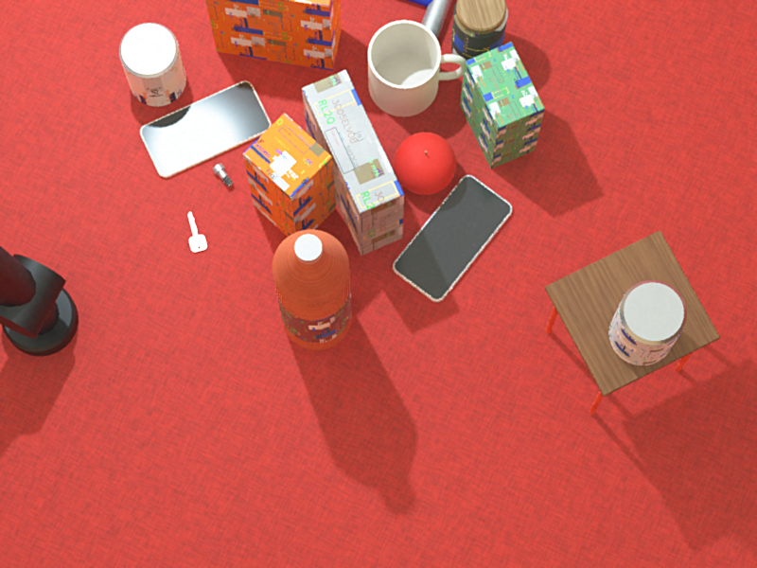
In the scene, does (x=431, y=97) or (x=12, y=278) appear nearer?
(x=12, y=278)

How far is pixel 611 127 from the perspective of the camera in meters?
2.500

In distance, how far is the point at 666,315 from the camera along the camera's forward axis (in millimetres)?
2123

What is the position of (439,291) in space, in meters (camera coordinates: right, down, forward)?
(0.077, 0.009, 2.435)

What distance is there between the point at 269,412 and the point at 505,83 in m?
0.498

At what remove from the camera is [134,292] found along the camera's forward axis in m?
2.443

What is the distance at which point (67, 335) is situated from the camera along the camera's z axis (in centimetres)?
239.6

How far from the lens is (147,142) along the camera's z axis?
2486 millimetres

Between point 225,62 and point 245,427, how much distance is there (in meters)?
0.483

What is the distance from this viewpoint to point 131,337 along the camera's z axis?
2.428m

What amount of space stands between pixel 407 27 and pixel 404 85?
0.311 feet

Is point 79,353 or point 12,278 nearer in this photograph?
point 12,278

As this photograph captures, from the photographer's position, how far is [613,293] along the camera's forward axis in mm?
2243

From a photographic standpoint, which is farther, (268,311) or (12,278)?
(268,311)

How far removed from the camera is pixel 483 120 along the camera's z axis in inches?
94.62

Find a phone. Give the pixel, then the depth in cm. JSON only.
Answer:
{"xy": [452, 238], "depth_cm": 245.3}

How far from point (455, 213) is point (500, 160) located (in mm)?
88

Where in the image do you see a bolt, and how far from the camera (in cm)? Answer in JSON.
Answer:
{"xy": [222, 174], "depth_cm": 247.0}

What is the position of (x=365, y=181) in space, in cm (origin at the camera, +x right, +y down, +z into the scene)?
(-1.5, -12.1, 228.9)
